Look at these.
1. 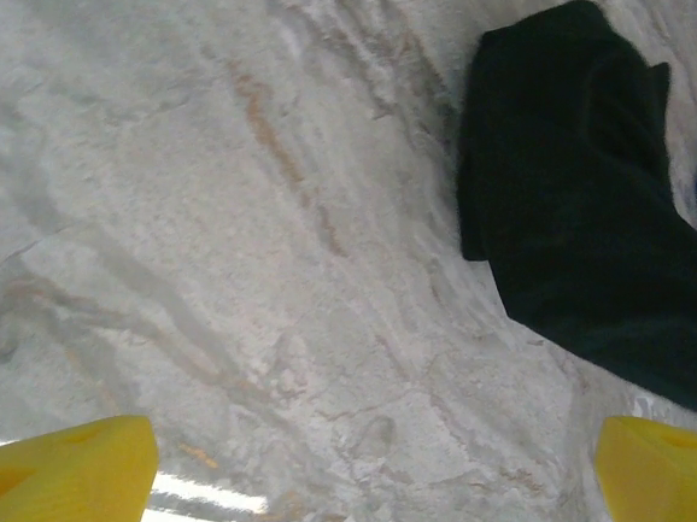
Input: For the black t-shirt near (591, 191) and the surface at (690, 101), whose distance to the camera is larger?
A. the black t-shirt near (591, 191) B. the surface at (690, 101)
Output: B
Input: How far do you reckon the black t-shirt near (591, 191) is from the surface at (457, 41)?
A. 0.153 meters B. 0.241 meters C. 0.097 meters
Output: A
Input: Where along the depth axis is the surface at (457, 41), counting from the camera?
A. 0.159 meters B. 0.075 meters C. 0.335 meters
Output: C
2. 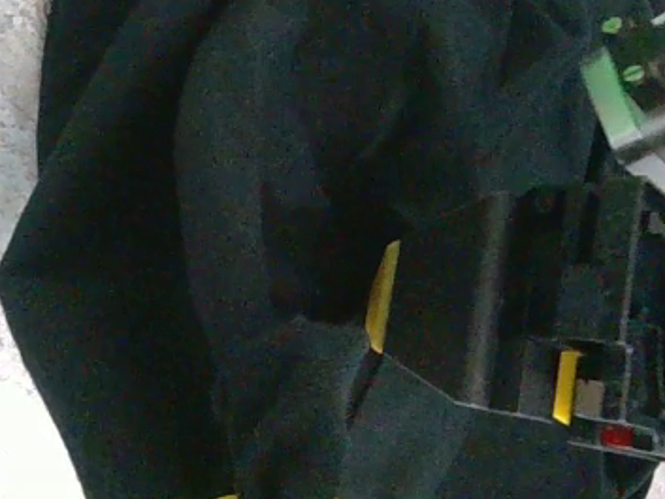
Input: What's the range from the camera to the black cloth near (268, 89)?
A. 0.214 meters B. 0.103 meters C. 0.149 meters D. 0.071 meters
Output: A
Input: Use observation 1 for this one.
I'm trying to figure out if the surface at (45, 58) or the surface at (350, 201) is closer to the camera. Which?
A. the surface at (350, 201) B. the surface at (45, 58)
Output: B
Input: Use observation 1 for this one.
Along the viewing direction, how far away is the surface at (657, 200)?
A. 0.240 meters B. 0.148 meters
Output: A
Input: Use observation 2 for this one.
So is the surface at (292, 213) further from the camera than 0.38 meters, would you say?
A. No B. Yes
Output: A
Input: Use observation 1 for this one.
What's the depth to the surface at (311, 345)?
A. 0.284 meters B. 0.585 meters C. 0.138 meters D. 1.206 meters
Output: A
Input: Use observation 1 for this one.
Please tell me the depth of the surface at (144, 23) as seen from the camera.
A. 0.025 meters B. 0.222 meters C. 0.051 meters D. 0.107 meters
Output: B
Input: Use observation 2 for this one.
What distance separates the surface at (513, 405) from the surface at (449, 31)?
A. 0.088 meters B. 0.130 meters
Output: B
